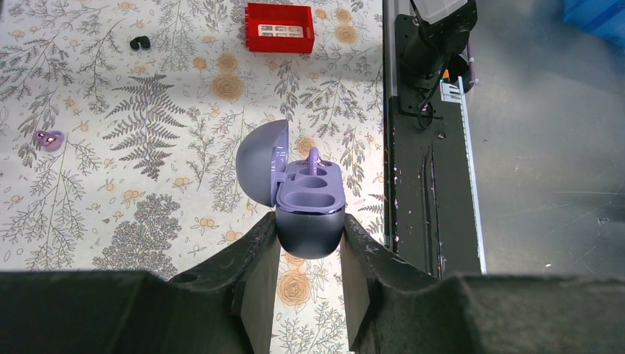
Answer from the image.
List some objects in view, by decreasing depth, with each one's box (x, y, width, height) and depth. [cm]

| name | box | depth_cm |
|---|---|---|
| red plastic box | [245, 3, 70, 51] | 49.8 |
| small purple plastic part | [34, 131, 31, 21] | 37.5 |

